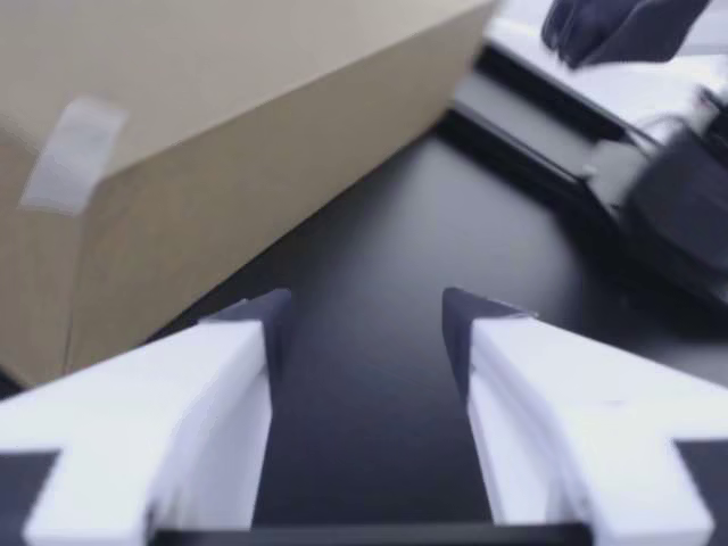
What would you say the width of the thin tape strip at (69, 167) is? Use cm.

Looks like 2.1 centimetres.

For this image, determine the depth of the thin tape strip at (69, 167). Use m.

Looks like 0.230 metres.

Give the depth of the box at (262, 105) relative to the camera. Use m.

Close to 0.300 metres.

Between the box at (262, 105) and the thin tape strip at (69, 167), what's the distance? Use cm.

I'd say 9.3 centimetres.

